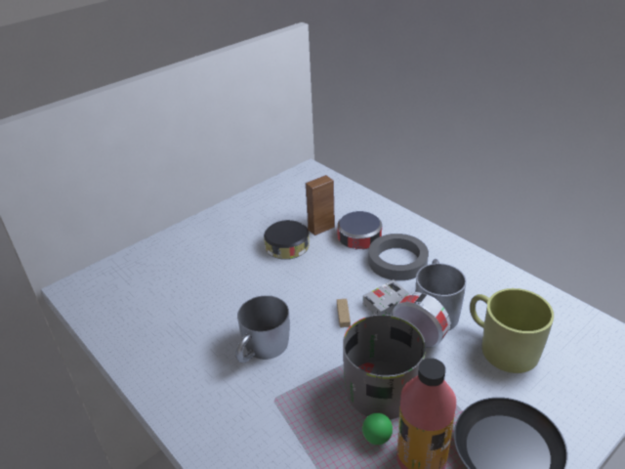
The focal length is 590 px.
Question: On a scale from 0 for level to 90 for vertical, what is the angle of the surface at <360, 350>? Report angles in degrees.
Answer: 87

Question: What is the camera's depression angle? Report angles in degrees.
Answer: 37

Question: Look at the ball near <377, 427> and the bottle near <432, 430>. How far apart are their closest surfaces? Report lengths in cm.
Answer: 1.0

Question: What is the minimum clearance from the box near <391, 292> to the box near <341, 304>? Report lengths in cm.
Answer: 2.6

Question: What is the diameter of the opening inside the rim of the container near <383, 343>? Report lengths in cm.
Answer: 10.8

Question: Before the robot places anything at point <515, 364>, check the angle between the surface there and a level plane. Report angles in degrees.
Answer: 86

